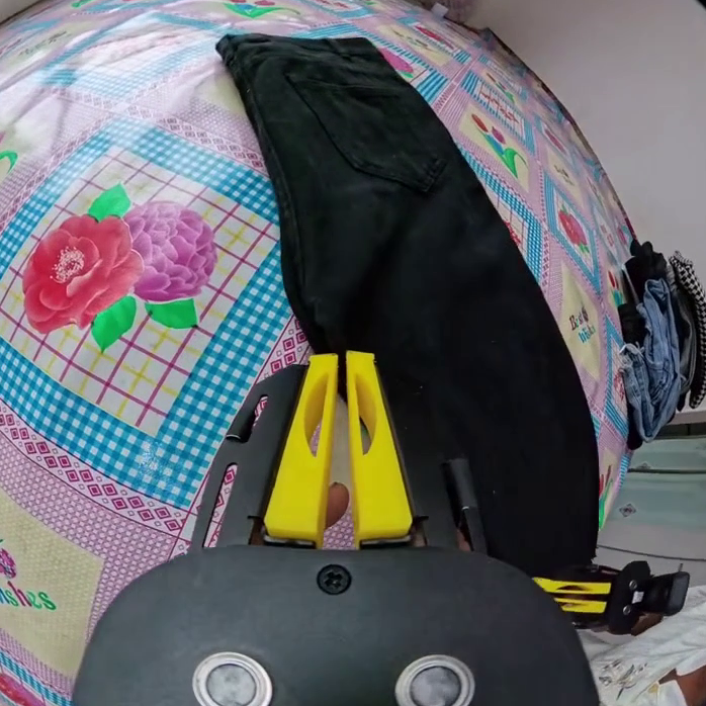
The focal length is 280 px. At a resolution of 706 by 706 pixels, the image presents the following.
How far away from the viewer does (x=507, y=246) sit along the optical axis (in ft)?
0.908

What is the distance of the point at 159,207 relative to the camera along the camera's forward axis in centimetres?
15.4

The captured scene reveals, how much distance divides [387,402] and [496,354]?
0.194 metres

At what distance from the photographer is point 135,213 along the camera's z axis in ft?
0.479

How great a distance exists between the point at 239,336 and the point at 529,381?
0.275 meters

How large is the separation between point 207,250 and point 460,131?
0.416m

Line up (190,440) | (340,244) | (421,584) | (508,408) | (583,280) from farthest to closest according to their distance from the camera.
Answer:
(583,280)
(508,408)
(340,244)
(190,440)
(421,584)

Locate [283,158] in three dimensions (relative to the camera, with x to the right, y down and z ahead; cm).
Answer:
(-5.3, -15.2, 18.9)

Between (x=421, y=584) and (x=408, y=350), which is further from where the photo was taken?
(x=408, y=350)

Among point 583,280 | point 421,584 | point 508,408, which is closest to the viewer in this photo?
point 421,584

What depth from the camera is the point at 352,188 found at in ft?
0.679

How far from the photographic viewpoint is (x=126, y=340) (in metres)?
0.135

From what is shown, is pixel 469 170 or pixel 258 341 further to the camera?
pixel 469 170

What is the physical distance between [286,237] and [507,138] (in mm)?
558

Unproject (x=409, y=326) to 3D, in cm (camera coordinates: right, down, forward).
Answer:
(4.2, -2.0, 21.1)

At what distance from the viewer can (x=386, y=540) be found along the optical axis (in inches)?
2.38

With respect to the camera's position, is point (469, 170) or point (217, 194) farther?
point (469, 170)

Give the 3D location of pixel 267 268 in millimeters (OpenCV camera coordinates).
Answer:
(-58, -58, 184)

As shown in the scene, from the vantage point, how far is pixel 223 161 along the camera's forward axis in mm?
180

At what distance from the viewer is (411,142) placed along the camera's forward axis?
0.247 m

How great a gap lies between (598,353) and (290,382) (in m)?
0.566

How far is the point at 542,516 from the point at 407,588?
329 millimetres

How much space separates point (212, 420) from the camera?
15.2 centimetres
